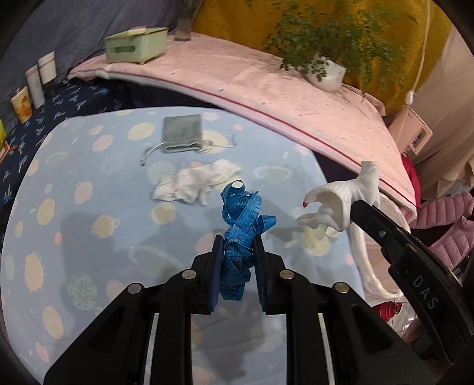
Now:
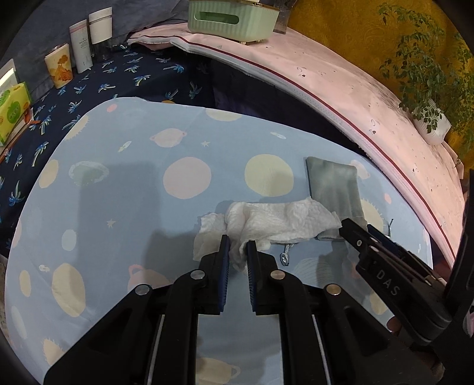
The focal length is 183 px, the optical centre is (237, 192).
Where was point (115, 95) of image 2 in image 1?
[66, 117]
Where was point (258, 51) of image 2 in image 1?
[148, 66]
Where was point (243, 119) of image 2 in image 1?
[134, 111]
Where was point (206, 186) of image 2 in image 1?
[110, 144]
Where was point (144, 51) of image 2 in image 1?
[80, 83]
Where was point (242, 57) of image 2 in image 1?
[138, 73]
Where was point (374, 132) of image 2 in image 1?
[221, 90]
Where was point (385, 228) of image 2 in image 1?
[229, 142]
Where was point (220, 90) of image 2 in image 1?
[137, 100]
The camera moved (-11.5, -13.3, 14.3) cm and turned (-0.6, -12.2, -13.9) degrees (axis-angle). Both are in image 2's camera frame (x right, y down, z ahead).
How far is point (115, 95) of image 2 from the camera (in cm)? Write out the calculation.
Match in image 1: (66, 117)
Lens distortion: too large to triangulate
Depth by eye ≈ 26.2 cm
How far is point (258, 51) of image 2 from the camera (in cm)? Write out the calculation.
Match in image 1: (148, 66)
Lens distortion: too large to triangulate
Depth by eye ≈ 27.2 cm
